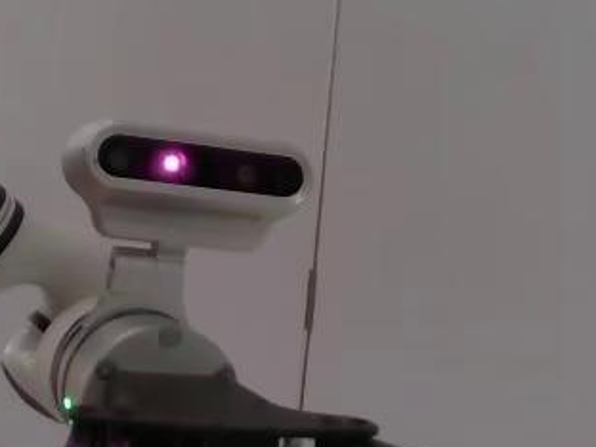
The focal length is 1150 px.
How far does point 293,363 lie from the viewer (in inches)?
31.27

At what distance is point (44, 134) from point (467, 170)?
0.286 meters

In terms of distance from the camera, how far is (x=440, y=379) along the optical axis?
2.637 ft

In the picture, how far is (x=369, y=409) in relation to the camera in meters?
0.802

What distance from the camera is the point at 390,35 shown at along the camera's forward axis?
0.777 m

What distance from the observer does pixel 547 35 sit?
2.582ft

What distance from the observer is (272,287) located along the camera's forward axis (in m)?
0.788

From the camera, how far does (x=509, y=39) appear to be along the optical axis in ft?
2.574

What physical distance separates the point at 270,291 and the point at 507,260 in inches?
6.46

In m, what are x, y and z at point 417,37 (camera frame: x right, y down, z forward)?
(0.081, -0.127, 0.779)

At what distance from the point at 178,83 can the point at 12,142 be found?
0.116 meters

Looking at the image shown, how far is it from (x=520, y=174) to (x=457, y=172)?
4.4 centimetres

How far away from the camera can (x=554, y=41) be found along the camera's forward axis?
0.788 m

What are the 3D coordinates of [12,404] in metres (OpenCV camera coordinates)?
(-0.189, 0.119, 0.779)

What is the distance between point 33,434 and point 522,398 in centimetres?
33.1

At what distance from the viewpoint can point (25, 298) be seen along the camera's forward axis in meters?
0.772

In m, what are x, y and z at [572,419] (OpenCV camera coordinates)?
(0.189, 0.134, 0.813)

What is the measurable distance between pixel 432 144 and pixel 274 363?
18.4cm
